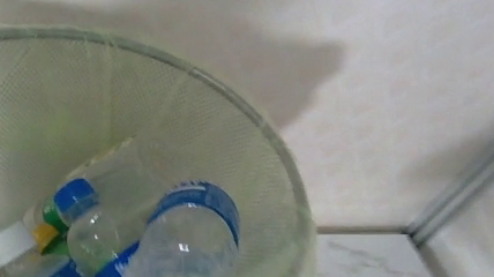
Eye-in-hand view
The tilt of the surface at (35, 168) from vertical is 6 degrees.
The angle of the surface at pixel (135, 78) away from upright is 10 degrees.
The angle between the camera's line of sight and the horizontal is 35 degrees.
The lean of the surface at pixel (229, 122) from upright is 18 degrees.
